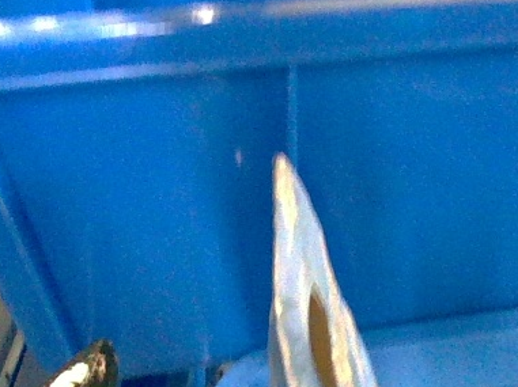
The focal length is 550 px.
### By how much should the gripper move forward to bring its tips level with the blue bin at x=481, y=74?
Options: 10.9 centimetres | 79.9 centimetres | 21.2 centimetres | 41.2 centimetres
10.9 centimetres

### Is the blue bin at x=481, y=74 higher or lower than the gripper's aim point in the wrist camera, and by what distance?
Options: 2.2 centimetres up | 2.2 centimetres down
2.2 centimetres up

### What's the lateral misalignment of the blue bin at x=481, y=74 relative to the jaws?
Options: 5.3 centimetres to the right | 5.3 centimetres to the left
5.3 centimetres to the right

